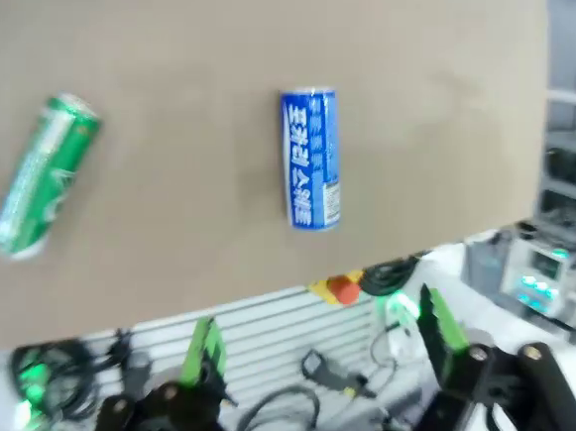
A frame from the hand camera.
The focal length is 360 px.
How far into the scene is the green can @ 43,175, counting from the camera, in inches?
9.0 inches

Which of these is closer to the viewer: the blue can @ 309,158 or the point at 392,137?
The blue can @ 309,158

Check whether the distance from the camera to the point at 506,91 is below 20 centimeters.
No

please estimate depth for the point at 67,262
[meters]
0.297 meters

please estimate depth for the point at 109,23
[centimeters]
25.2 centimeters

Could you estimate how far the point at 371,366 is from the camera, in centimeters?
72.6 centimeters

